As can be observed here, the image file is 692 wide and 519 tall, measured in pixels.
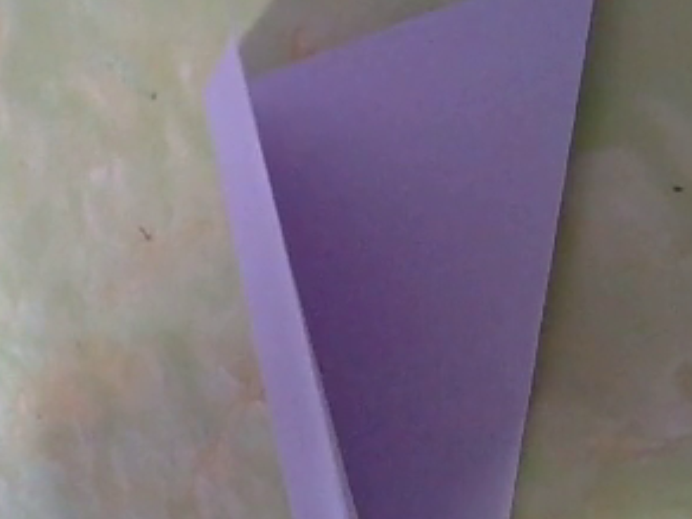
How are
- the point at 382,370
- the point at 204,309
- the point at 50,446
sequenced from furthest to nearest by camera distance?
the point at 50,446, the point at 204,309, the point at 382,370

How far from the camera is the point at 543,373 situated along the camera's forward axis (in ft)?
0.413

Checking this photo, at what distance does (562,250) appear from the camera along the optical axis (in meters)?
0.119

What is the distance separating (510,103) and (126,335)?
0.129m

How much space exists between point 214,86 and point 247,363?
0.053 metres

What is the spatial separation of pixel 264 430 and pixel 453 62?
9.0cm

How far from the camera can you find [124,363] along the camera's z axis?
0.219m

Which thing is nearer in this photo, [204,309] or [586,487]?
[586,487]

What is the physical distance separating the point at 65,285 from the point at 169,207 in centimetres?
6.0

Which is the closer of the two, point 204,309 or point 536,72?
point 536,72

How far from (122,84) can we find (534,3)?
0.104 meters

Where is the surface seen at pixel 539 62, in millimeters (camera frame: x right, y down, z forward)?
(23, -24, 113)

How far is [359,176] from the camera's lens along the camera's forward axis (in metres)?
0.129

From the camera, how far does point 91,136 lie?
206 millimetres

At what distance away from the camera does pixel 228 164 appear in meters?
0.163

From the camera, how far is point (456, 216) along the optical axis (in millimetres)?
120

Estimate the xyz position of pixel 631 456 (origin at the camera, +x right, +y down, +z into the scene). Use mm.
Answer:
(37, 26, 118)

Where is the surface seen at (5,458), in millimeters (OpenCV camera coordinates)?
(-111, 65, 297)

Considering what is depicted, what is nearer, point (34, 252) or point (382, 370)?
point (382, 370)

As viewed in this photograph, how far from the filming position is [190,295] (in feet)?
0.623

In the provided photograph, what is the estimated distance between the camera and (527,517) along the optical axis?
134 millimetres

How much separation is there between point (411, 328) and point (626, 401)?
0.030 meters

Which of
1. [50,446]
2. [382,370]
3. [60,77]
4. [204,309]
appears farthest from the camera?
[50,446]
